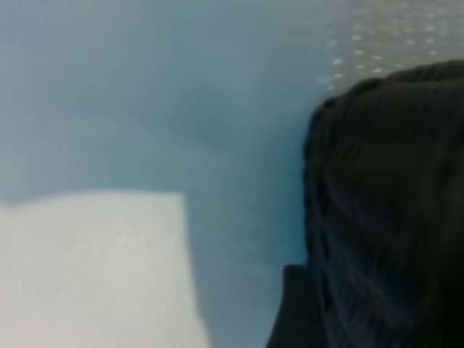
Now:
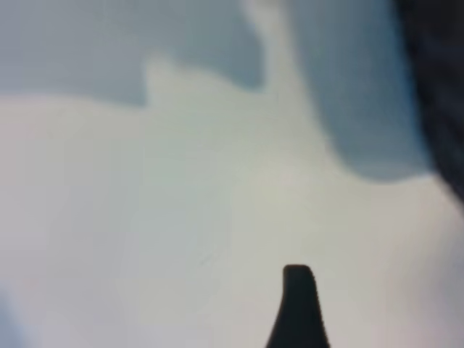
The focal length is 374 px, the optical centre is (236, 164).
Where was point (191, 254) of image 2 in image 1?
out of view
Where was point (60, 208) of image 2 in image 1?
out of view
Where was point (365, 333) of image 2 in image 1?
out of view
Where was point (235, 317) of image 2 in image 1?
out of view
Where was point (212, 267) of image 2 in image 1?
out of view
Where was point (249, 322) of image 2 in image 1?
out of view
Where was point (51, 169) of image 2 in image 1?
out of view
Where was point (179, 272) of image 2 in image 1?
out of view
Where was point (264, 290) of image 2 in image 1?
out of view
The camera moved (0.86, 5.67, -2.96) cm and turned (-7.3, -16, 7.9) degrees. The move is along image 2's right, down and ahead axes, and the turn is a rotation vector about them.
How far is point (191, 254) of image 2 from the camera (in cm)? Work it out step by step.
In image 1: out of view, so can't triangulate
Estimated depth ≈ 22.9 cm
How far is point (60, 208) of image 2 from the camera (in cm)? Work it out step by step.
In image 1: out of view, so can't triangulate
Estimated depth ≈ 20.1 cm
